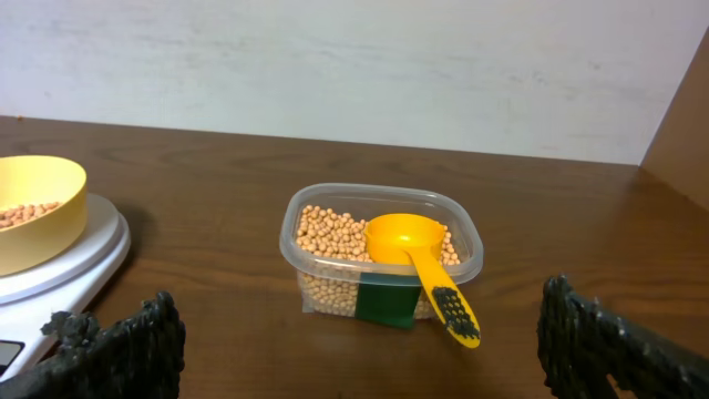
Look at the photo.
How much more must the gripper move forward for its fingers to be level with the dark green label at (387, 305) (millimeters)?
147 millimeters
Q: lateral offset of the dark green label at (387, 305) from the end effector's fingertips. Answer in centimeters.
2.7 centimeters to the right
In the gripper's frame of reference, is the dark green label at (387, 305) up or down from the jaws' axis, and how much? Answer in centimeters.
12.0 centimeters down
